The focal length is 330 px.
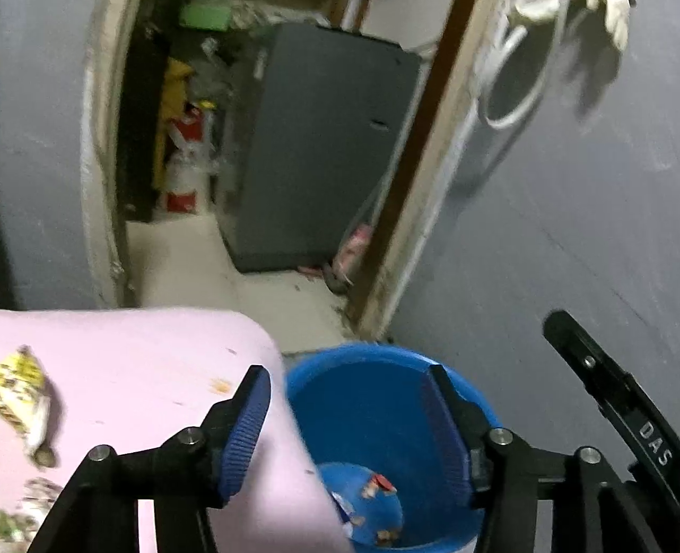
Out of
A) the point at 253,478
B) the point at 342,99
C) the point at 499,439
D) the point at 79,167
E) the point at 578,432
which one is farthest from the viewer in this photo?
the point at 342,99

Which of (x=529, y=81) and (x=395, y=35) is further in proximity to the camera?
(x=395, y=35)

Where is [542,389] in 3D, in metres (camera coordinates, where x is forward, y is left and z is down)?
(0.579, -0.442, 0.242)

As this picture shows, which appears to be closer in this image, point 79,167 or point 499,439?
point 499,439

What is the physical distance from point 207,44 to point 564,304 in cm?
159.1

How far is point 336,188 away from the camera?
3.508ft

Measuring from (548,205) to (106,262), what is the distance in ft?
3.032

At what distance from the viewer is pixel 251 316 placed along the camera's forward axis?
0.989 m

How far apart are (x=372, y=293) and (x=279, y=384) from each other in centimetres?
72.7

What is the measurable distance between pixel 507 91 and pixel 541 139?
150mm

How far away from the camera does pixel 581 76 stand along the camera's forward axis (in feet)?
1.456

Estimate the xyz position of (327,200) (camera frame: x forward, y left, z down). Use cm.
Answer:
(108.1, 4.4, -25.7)

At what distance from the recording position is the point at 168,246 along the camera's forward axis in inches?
45.69

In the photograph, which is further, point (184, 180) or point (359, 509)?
point (184, 180)

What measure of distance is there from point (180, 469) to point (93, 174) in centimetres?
59.0

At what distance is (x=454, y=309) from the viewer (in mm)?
835

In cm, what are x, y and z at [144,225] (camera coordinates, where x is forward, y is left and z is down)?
(123.7, 86.2, -23.2)

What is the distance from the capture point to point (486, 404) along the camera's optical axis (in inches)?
13.82

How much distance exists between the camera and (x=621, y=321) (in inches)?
16.85

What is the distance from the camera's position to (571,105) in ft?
1.594

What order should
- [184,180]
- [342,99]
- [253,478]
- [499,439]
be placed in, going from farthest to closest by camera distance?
1. [184,180]
2. [342,99]
3. [253,478]
4. [499,439]

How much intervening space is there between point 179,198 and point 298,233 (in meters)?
0.667

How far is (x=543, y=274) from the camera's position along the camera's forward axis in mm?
594
